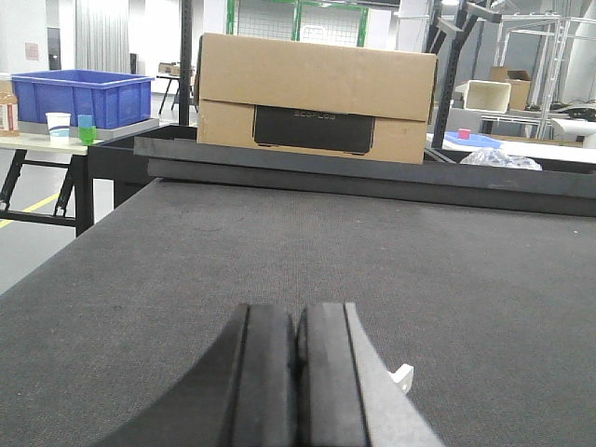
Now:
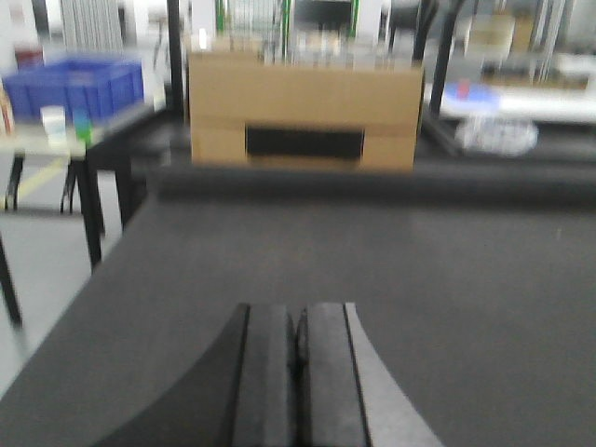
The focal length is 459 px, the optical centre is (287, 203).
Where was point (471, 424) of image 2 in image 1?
[502, 364]
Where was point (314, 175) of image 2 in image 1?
[320, 160]
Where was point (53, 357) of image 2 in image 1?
[28, 283]
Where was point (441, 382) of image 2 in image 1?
[464, 329]
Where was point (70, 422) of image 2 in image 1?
[39, 335]
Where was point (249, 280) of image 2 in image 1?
[249, 240]
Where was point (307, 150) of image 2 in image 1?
[315, 135]
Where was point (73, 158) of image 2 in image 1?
[73, 155]
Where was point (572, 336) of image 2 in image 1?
out of view
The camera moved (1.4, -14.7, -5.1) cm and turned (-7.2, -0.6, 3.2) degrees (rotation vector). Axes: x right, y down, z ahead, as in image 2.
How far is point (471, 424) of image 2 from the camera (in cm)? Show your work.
Same point in image 1: (502, 364)
Lens distortion: small
Corrected for the turn = (502, 364) rotated by (7.2, 0.6, -3.2) degrees = (507, 290)
Shift in y = 290 − 424 = -134 px
Pixels from centre = 290 − 203 = 87 px
Depth = (focal length × move down − pixels from centre × move ahead) ÷ shift = (459 × (-14.7) − 87 × (-5.1)) ÷ (-134) = (-6747.3 − (-443.7)) ÷ (-134) = -6303.6 ÷ (-134) = 47.0 cm
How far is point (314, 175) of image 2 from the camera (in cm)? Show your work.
Same point in image 1: (320, 160)
Lens distortion: small
Corrected for the turn = (320, 160) rotated by (7.2, 0.6, -3.2) degrees = (321, 99)
Shift in y = 99 − 175 = -76 px
Pixels from centre = 99 − 203 = -104 px
Depth = (focal length × move down − pixels from centre × move ahead) ÷ shift = (459 × (-14.7) − (-104) × (-5.1)) ÷ (-76) = (-6747.3 − 530.4) ÷ (-76) = -7277.7 ÷ (-76) = 95.8 cm
